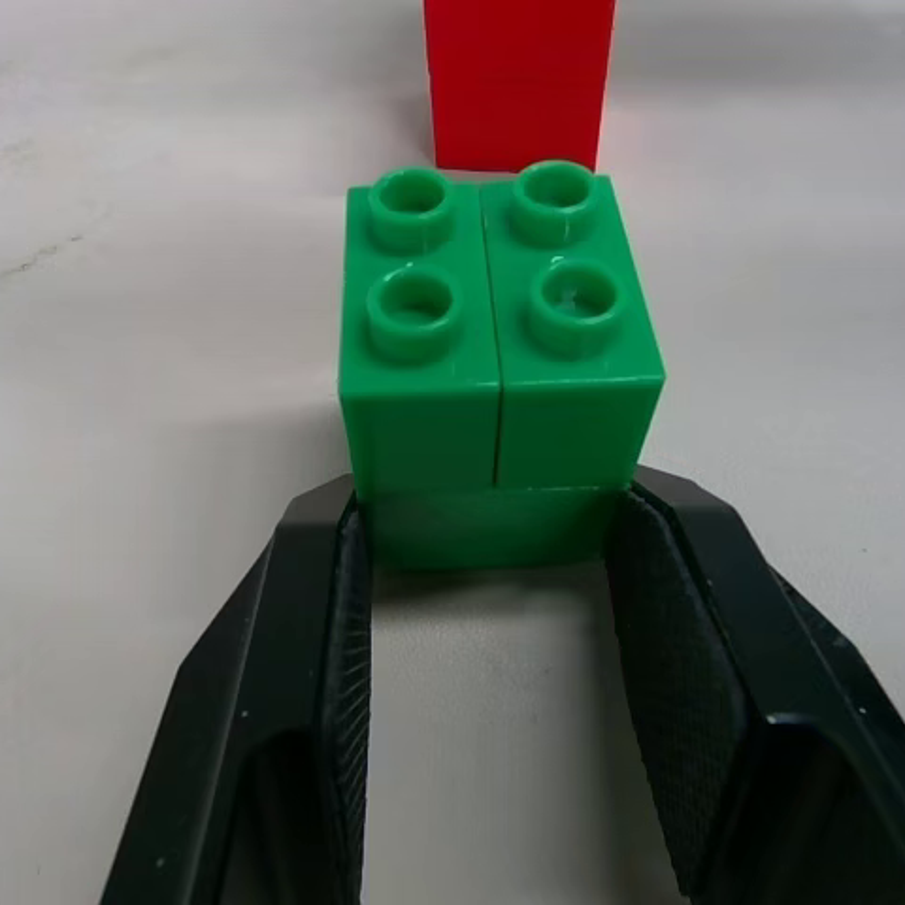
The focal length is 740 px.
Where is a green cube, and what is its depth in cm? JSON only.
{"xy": [421, 385], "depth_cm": 7.6}
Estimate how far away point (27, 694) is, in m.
0.092
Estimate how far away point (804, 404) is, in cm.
10.7
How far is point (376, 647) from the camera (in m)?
0.091
